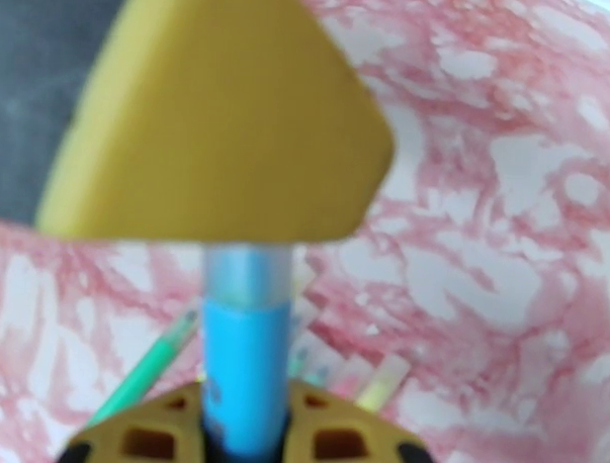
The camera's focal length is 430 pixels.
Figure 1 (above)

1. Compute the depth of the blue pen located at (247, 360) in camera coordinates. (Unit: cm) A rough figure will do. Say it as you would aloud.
Six centimetres.
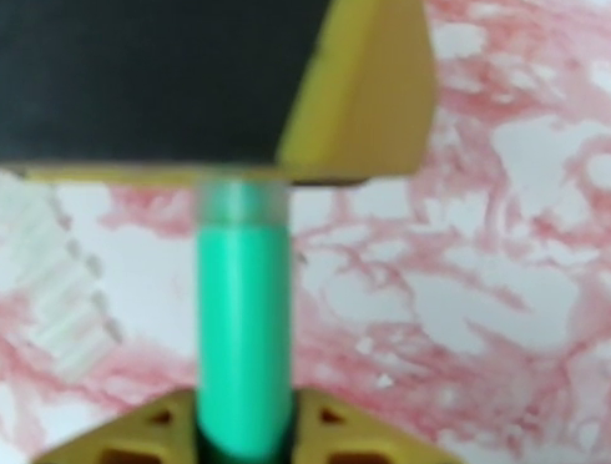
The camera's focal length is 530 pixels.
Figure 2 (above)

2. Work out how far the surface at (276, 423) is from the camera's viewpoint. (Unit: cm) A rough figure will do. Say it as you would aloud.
Seven centimetres.
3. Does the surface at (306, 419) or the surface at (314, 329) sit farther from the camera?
The surface at (314, 329).
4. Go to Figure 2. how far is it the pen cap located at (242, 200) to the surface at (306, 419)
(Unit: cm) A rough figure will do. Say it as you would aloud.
Four centimetres.
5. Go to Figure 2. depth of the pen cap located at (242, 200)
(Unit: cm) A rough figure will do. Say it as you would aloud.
Seven centimetres.
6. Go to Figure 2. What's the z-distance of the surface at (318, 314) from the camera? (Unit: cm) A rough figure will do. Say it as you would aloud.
Twenty-four centimetres.
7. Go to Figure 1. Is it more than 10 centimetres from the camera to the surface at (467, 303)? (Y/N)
Y.
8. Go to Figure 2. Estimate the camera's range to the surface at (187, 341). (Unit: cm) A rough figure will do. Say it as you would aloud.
Twenty-four centimetres.
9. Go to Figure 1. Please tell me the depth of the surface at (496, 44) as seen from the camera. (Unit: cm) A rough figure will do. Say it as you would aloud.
Thirty centimetres.
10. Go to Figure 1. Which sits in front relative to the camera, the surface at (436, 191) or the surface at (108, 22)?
The surface at (108, 22).
